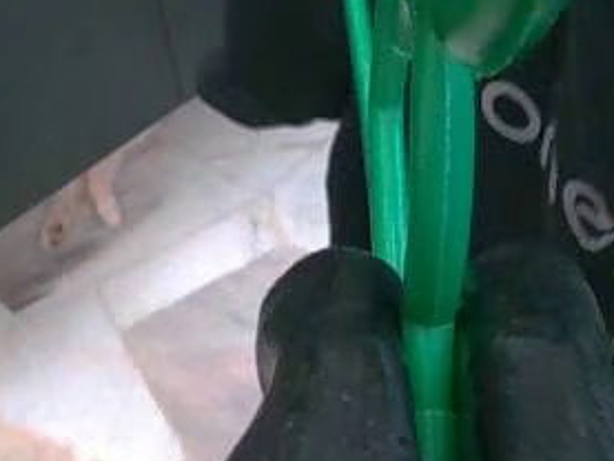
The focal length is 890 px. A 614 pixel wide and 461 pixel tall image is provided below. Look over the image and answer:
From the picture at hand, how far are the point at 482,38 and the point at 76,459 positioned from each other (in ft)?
2.936

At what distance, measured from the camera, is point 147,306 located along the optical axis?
1000 mm

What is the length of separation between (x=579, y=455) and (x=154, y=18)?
0.781m

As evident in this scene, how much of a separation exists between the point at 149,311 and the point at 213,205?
0.163m

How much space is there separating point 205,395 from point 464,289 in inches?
33.94

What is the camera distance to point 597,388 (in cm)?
7.0

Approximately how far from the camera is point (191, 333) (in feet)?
3.199

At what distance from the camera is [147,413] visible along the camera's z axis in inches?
36.18

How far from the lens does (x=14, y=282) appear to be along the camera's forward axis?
1031 mm

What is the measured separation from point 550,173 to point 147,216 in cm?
79.4

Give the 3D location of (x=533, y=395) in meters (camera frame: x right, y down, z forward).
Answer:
(0.018, 0.013, 0.068)

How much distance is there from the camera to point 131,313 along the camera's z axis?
99.5 cm

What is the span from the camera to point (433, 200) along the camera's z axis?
0.278 ft

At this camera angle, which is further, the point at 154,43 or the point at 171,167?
the point at 171,167

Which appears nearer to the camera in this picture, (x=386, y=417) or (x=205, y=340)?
(x=386, y=417)

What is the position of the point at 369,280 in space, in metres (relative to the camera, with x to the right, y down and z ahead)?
(0.006, 0.005, 0.086)

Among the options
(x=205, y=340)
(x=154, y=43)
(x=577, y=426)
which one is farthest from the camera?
(x=205, y=340)

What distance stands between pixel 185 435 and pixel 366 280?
33.38 inches

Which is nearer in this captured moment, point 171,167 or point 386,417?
point 386,417

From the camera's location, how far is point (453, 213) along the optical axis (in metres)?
0.085

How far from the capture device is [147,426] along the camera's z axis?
35.83 inches

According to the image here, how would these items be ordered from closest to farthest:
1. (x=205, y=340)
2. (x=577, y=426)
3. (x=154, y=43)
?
(x=577, y=426)
(x=154, y=43)
(x=205, y=340)

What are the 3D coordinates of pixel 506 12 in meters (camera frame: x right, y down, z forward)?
(0.015, -0.017, 0.069)
